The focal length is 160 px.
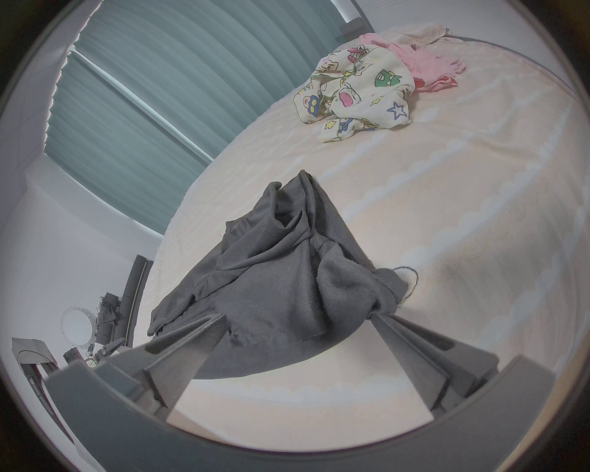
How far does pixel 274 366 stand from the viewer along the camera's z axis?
12.1 centimetres

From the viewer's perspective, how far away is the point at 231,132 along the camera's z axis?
1321 mm

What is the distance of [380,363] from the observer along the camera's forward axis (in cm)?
8.6

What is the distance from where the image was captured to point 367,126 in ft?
0.640

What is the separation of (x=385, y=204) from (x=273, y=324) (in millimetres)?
154

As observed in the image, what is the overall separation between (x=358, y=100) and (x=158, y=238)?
2.916 m

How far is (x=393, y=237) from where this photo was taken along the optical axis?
125mm

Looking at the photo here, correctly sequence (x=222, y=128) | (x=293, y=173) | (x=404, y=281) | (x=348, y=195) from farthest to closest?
(x=222, y=128)
(x=293, y=173)
(x=348, y=195)
(x=404, y=281)

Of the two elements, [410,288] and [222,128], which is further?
[222,128]

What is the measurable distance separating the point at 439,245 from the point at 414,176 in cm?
7.6

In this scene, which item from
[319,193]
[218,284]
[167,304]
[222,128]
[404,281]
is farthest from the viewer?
[222,128]

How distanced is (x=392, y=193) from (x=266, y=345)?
18.9 centimetres

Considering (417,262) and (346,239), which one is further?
(346,239)

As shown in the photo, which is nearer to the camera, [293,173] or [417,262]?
[417,262]

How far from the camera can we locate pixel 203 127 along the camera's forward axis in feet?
3.995

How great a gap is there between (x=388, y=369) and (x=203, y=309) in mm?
250

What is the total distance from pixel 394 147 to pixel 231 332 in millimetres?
288

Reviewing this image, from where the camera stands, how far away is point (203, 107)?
108.0 centimetres

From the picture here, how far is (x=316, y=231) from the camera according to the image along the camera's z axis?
0.156 m

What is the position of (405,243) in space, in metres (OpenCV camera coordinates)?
(0.092, 0.006, 0.116)

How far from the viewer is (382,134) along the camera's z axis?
0.587 feet

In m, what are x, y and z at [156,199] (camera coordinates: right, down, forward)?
(-1.773, -0.469, 1.611)

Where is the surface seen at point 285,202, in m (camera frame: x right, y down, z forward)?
(-0.012, -0.041, 0.194)
